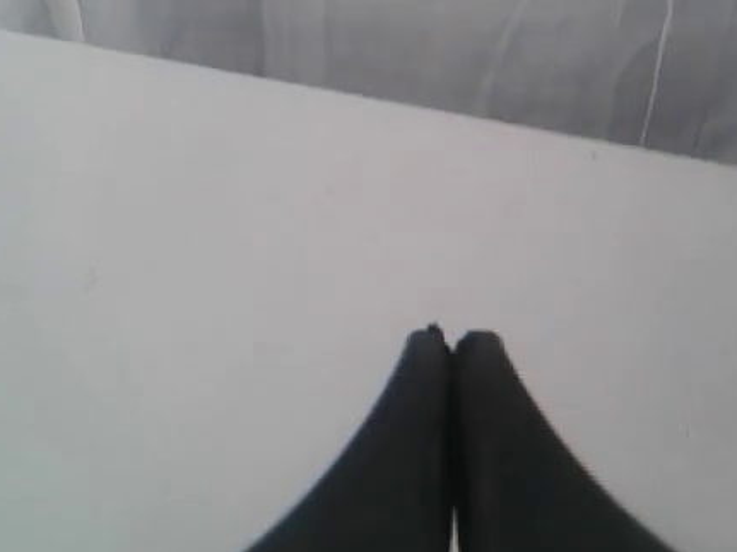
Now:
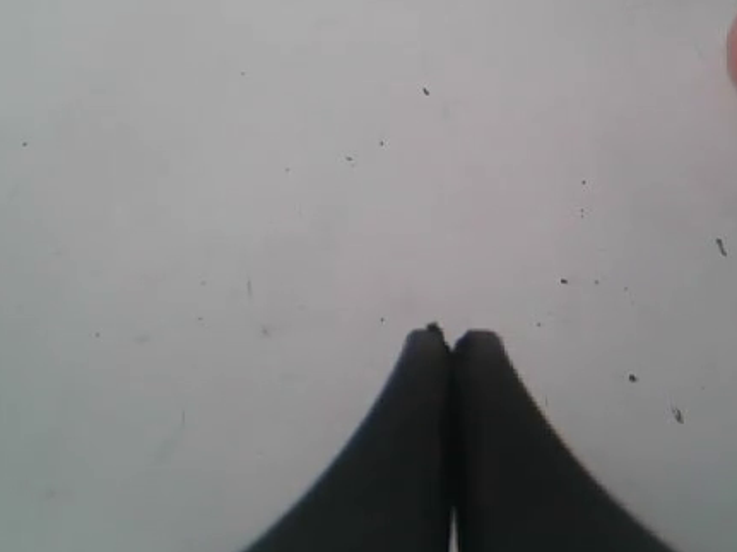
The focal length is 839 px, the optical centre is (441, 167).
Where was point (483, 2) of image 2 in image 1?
hidden
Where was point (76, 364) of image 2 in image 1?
out of view
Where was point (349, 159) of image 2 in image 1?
out of view
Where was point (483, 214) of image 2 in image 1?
out of view
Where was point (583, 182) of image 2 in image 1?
out of view
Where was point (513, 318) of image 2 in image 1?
out of view
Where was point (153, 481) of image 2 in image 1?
out of view
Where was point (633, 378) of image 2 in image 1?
out of view
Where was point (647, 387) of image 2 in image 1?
out of view
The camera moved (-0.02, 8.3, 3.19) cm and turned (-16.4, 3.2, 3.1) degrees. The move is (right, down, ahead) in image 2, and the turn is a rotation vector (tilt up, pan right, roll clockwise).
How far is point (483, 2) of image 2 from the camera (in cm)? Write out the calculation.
In image 1: hidden, so can't triangulate
Estimated depth ≈ 40.0 cm
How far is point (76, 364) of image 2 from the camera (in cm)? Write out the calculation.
In image 1: out of view, so can't triangulate
Estimated depth ≈ 23.6 cm
